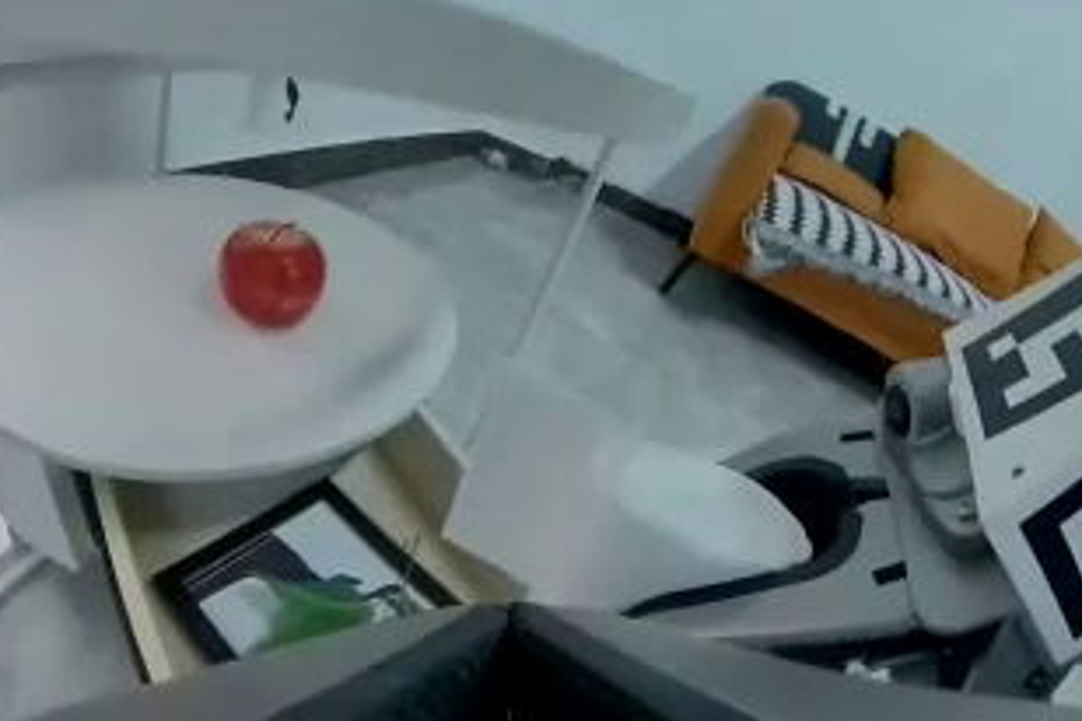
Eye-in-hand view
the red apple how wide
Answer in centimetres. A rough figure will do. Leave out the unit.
8

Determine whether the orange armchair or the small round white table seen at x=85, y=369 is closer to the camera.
small round white table

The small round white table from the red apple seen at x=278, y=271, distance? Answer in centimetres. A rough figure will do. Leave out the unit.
15

